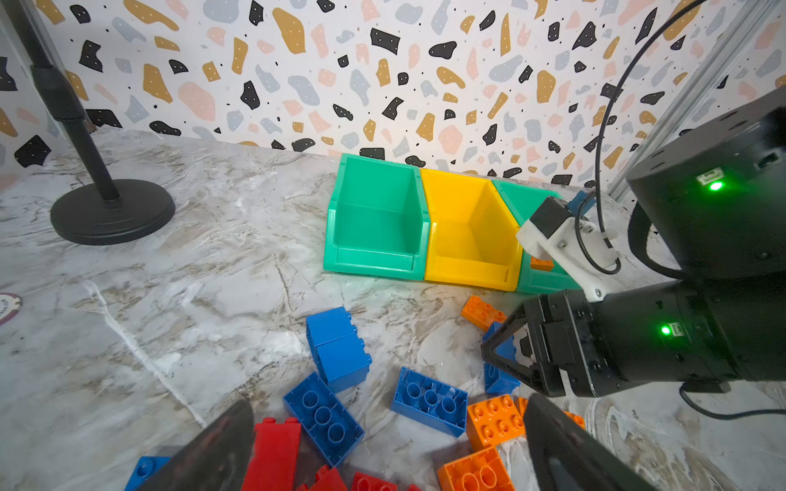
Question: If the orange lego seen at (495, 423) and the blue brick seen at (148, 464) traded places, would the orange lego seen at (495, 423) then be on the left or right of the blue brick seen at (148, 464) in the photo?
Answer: left

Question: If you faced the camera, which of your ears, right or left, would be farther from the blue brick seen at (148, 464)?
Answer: left

